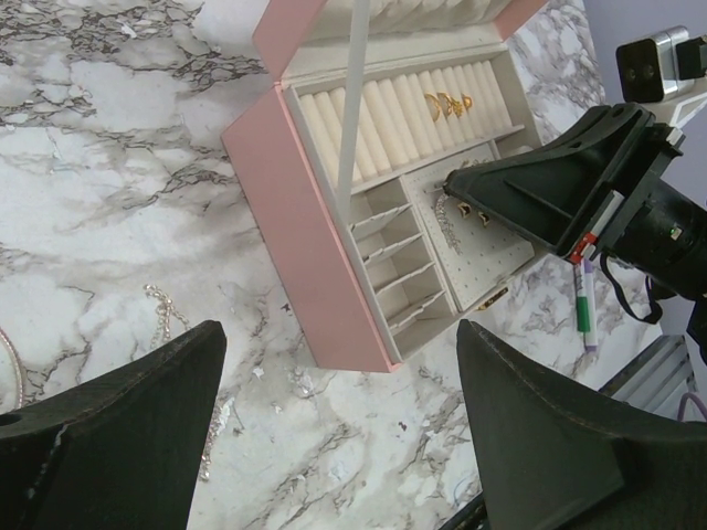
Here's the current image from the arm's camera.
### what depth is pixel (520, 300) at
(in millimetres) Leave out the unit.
490

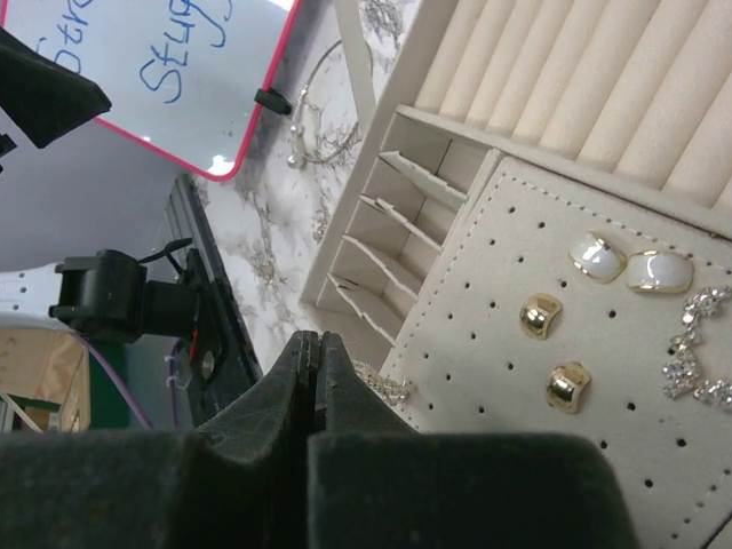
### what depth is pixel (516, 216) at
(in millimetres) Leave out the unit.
158

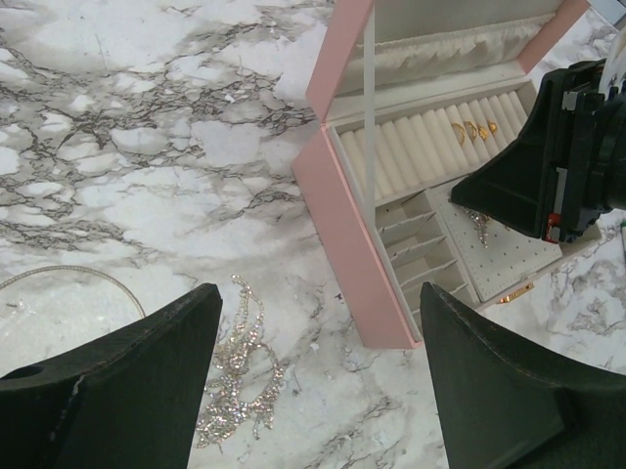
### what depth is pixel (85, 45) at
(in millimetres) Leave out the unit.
341

